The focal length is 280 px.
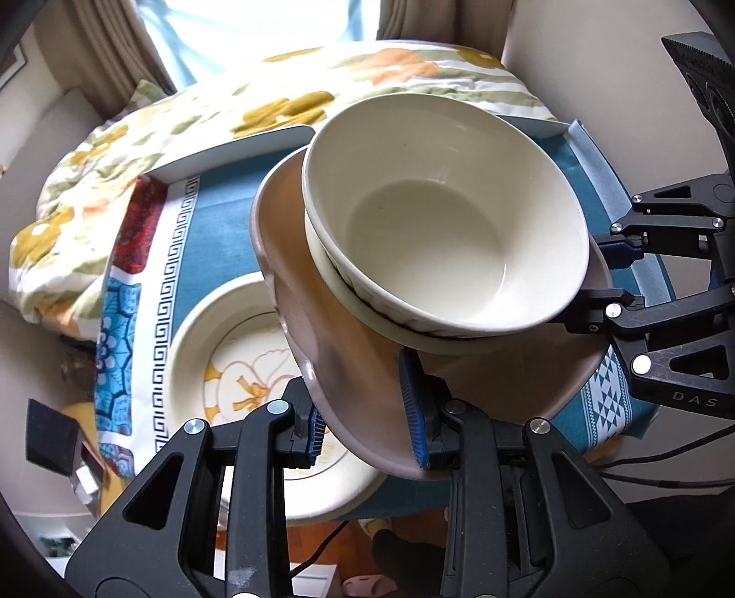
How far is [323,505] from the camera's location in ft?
0.445

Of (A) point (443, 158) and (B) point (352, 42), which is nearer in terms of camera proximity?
(A) point (443, 158)

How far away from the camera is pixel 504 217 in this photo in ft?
0.428

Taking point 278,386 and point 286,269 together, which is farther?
point 278,386

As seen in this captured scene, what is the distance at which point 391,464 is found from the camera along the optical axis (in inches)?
2.77

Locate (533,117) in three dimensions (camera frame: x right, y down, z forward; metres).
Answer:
(0.484, -0.480, 0.616)

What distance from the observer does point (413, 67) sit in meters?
0.712

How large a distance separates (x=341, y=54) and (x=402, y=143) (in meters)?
0.976

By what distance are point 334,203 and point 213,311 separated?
144 mm

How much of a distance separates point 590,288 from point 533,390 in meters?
0.049

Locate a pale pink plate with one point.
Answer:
(331, 350)

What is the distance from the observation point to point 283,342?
0.203 meters

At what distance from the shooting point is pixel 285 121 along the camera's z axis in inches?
24.99

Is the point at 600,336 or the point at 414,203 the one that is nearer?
the point at 600,336

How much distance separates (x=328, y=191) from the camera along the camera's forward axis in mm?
106

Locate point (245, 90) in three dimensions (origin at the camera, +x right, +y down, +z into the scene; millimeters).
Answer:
(-412, -650, 734)

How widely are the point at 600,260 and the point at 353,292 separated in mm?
116

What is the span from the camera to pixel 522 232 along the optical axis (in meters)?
0.122
